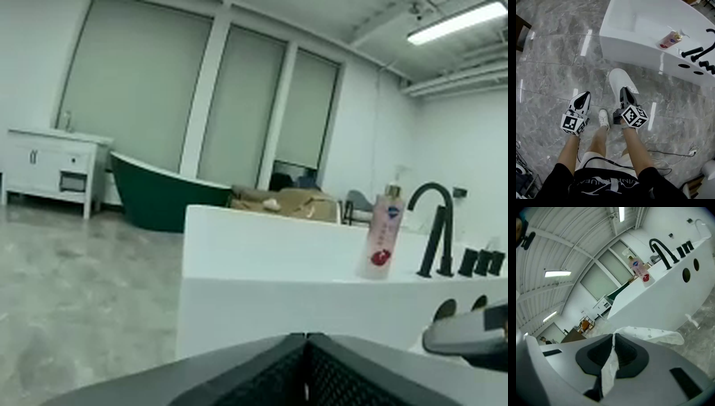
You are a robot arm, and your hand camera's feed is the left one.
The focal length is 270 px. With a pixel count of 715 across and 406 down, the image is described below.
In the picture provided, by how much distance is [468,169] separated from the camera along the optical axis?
2847mm

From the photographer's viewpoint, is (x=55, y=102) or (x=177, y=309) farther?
(x=55, y=102)

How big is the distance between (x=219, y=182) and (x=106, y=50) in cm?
216.4

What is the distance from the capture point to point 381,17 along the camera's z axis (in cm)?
252.9

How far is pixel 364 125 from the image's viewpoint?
3.682 metres

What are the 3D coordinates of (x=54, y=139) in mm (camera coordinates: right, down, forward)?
(-1963, -602, 2382)

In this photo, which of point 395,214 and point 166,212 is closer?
point 395,214

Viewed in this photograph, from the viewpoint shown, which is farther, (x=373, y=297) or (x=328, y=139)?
(x=328, y=139)

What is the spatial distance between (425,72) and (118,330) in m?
4.721

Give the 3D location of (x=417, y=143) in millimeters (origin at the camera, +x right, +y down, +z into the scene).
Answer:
(2607, -979, 3777)

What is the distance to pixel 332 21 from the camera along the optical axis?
307.9 cm

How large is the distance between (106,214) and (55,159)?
78.6 centimetres

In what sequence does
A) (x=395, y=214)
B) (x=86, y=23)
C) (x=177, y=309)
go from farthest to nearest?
1. (x=86, y=23)
2. (x=177, y=309)
3. (x=395, y=214)

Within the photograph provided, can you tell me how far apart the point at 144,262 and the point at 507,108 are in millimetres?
4174

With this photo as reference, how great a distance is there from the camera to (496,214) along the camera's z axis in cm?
239.5

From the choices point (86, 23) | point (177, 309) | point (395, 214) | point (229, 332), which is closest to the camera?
point (229, 332)

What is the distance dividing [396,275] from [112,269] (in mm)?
1653

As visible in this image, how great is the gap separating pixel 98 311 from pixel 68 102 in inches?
110.82

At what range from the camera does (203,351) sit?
0.452 metres

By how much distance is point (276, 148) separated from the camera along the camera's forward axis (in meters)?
3.601

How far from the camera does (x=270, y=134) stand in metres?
3.427

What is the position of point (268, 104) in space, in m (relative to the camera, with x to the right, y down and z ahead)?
(0.166, -1.317, 3.474)

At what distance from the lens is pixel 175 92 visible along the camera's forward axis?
3173 mm
